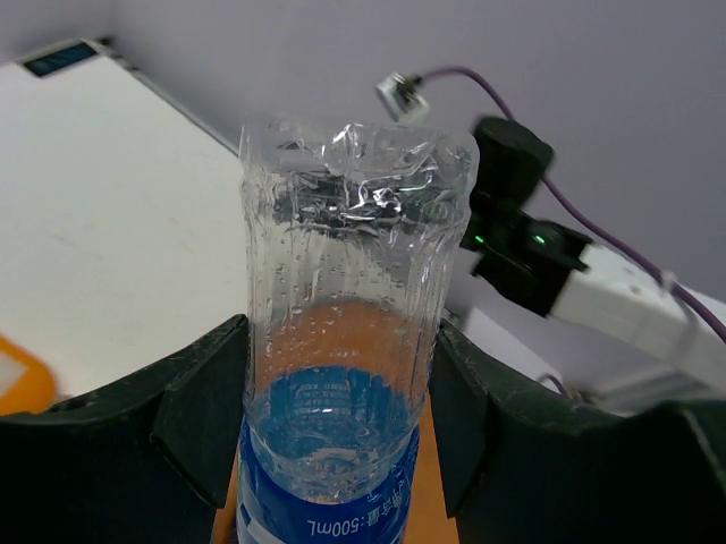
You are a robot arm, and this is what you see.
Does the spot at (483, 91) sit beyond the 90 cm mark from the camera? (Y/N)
N
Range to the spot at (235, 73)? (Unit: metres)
About 0.671 m.
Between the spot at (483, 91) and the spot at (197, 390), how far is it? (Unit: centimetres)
Best guess: 57.8 cm.
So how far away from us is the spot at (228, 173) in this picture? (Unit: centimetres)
Its depth is about 66.7 cm.
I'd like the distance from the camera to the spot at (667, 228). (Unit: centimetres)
The camera is 58.7 cm from the spot at (667, 228).
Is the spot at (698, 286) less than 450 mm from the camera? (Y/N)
N
